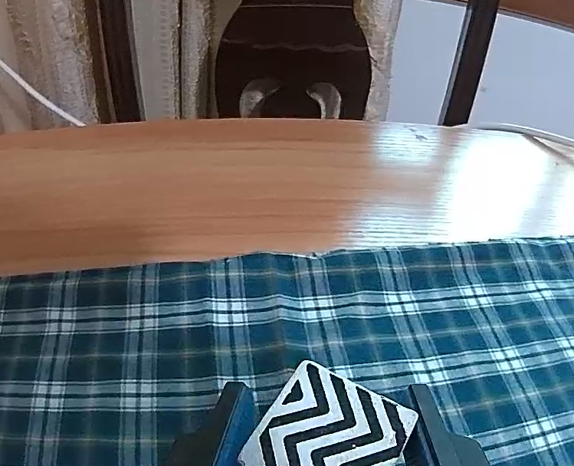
<question>How much extra depth does the surface at (50, 156) have over the wooden table near (93, 206) (cm)?</question>
<answer>4.9</answer>
<question>Would you say the surface at (42, 399) is behind the surface at (337, 213), depth-wise, from the camera's view?</question>
<answer>no</answer>
<question>What's the depth to the blue plaid cloth near (17, 367) (cm)?</question>
<answer>21.0</answer>
